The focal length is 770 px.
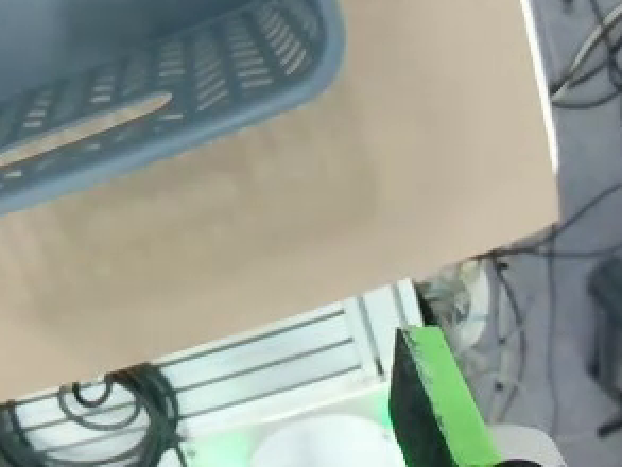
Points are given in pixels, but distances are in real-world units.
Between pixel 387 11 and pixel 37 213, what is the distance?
214 millimetres

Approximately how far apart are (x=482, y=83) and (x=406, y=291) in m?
0.263

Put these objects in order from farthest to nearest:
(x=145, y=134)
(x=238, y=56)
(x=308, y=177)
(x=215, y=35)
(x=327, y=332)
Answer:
(x=327, y=332) → (x=308, y=177) → (x=215, y=35) → (x=238, y=56) → (x=145, y=134)

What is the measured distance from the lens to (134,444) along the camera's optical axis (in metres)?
0.663

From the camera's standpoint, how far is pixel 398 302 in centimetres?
63.3

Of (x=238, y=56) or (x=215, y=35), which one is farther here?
(x=215, y=35)

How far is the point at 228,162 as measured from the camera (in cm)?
40.0

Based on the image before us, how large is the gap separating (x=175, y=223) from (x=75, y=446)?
34.4 cm

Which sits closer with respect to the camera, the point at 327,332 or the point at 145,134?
the point at 145,134

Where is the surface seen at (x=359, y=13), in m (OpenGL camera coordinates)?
(0.026, 0.109, -0.373)

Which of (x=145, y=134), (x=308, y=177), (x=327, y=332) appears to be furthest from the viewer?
(x=327, y=332)

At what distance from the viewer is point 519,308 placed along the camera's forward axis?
1596 millimetres

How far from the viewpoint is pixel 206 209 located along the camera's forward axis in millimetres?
411

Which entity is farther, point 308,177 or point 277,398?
point 277,398

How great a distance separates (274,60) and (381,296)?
36.9 centimetres

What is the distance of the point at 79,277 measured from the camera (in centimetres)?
42.0

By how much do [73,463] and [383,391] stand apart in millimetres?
289

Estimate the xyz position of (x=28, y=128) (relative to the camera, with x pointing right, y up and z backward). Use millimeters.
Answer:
(-123, 45, -318)

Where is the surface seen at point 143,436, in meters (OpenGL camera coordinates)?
(-0.145, -0.182, -0.660)

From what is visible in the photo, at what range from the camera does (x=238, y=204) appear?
41.2 centimetres

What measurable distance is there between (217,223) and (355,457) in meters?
0.304

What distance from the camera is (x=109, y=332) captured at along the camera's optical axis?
43.8 centimetres

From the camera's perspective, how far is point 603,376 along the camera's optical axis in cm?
165.8
